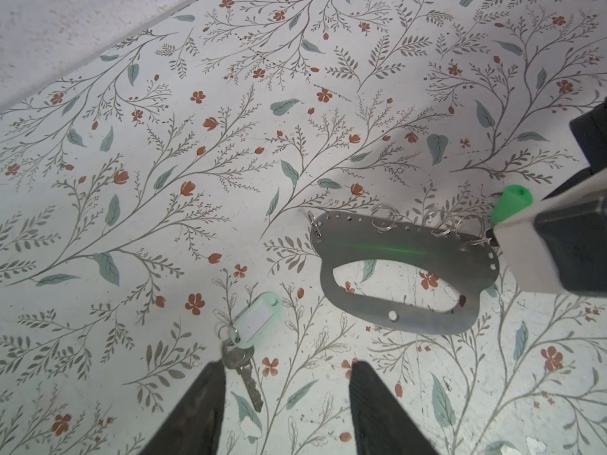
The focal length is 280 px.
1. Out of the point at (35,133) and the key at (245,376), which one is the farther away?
The point at (35,133)
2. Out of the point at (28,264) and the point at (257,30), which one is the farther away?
The point at (257,30)
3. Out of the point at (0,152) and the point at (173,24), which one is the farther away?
The point at (173,24)
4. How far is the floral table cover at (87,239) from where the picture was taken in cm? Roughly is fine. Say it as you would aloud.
Twenty-five centimetres
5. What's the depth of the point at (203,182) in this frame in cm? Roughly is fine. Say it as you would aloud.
Twenty-seven centimetres
